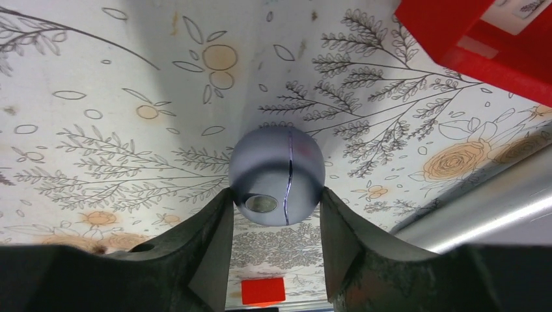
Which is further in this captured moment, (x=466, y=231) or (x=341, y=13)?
(x=466, y=231)

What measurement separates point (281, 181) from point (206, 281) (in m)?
0.057

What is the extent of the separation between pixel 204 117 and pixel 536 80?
121 mm

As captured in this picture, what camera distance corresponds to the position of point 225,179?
0.544 feet

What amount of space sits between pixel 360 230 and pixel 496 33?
0.312ft

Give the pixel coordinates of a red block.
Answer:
(469,32)

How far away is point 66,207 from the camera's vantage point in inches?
6.73

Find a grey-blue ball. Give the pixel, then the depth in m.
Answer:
[276, 172], 0.127 m

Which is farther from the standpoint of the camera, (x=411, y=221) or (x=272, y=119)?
(x=411, y=221)

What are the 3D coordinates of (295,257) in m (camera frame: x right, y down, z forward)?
(0.017, 0.099, 0.282)

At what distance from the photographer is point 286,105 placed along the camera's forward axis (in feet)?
0.417

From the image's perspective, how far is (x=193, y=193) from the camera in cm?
17.4

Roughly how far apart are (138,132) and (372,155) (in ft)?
0.408

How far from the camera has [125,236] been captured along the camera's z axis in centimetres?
20.8

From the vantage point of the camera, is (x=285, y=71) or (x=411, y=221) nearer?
(x=285, y=71)

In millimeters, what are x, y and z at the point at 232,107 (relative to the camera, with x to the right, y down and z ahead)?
(-21, -23, 125)

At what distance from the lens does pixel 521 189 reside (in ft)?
0.546

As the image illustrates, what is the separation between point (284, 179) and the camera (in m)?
0.128

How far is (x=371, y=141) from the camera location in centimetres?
15.3
